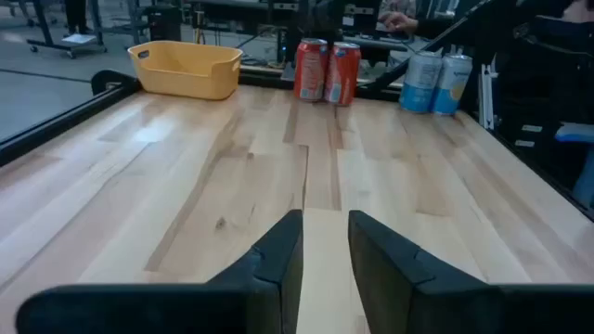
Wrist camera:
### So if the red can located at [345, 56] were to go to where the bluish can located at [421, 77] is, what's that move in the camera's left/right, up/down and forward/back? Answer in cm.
16.3 centimetres right, 3.5 centimetres down, 2.4 centimetres forward

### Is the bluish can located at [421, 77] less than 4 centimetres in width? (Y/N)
N

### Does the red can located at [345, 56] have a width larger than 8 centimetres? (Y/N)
N

